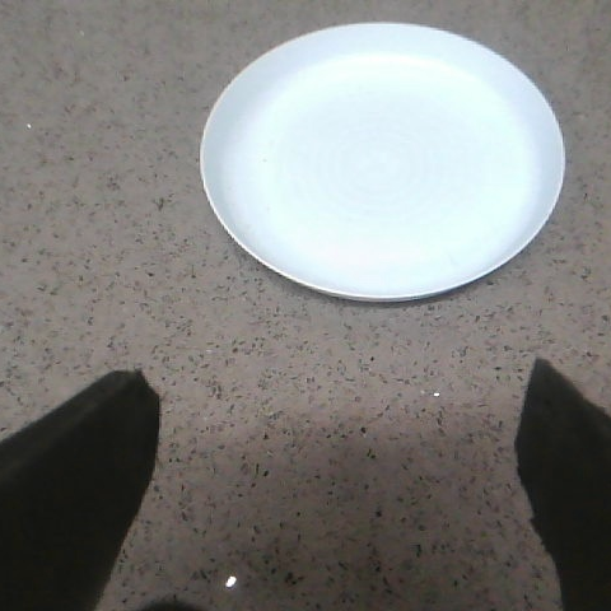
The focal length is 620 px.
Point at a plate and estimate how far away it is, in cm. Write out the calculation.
Position in the image: (382, 159)
Opposite edges: (200, 161), (564, 161)
Size in the image = 564 − 200 = 364 px
Physical size ≈ 18.2 cm
Depth = focal length × physical size ÷ size in the image = 620 × 18.2 ÷ 364 = 31.0 cm
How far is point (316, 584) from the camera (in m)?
0.234
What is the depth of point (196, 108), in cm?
36.6
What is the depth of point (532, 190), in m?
0.315
